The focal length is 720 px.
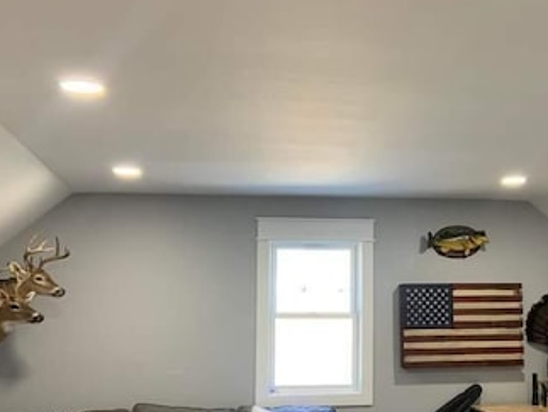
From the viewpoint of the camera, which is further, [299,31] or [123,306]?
[123,306]

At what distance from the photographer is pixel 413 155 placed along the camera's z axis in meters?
4.04

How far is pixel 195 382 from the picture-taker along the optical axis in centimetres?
546

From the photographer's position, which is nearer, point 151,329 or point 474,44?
point 474,44

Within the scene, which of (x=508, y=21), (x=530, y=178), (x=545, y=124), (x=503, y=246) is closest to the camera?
(x=508, y=21)

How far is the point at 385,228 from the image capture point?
225 inches

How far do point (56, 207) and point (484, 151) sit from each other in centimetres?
323

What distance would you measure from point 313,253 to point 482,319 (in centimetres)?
147

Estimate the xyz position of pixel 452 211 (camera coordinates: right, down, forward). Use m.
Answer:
(1.45, 0.04, 5.78)

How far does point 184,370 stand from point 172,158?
6.33 feet

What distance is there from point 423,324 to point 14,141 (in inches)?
127

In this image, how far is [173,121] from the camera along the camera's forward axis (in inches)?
135

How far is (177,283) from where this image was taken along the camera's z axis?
219 inches

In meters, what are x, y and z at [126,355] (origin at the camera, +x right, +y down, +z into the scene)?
(-1.10, 1.12, 5.47)

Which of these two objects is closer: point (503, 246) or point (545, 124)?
point (545, 124)

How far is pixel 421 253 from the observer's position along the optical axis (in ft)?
18.7

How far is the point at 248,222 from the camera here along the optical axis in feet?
18.6

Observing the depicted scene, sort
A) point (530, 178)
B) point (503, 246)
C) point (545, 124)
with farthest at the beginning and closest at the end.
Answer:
point (503, 246) → point (530, 178) → point (545, 124)

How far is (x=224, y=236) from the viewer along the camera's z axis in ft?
18.5

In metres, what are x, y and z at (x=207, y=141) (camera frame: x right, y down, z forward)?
(-0.33, -0.32, 3.83)

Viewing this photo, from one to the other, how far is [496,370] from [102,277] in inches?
125

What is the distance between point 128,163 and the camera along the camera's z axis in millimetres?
4447

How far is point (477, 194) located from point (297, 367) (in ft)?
6.44
